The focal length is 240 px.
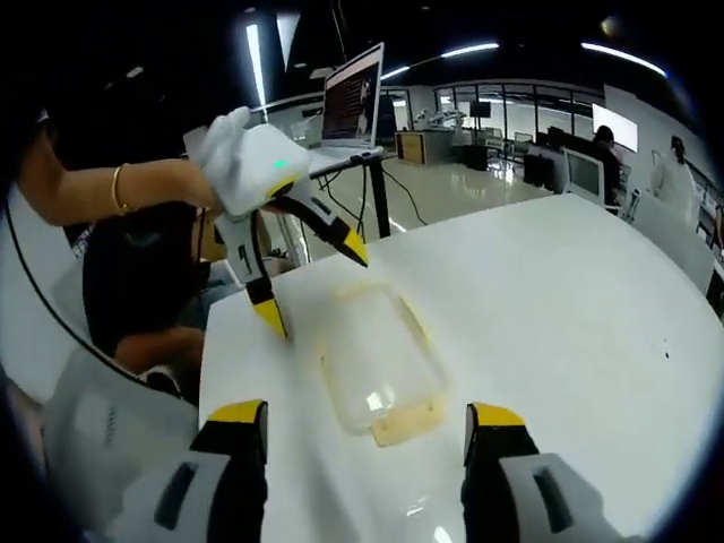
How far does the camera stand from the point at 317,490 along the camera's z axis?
5.44 inches

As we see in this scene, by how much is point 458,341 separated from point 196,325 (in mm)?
637

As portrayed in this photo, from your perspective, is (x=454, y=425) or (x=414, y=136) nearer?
(x=454, y=425)

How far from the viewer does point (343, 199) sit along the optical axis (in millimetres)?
2780

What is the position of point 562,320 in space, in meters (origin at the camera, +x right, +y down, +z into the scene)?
(0.250, 0.039, 0.220)

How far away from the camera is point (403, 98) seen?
156.34 inches

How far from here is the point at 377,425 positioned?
18.0 centimetres

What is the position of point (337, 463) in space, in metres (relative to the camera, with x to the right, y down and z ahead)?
(-0.022, 0.143, 0.157)

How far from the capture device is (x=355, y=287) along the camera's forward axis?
1.077 feet

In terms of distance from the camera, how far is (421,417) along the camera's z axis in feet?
0.59

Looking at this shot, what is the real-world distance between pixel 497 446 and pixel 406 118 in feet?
18.96

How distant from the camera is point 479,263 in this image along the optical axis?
33.4cm

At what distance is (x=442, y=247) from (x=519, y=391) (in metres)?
0.27

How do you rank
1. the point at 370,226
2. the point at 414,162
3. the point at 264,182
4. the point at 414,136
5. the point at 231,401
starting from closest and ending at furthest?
the point at 264,182 → the point at 231,401 → the point at 370,226 → the point at 414,136 → the point at 414,162

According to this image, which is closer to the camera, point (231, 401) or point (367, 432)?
point (367, 432)

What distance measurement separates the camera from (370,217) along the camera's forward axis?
7.153ft

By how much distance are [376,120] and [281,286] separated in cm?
34.3

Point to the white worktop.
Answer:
(588,294)
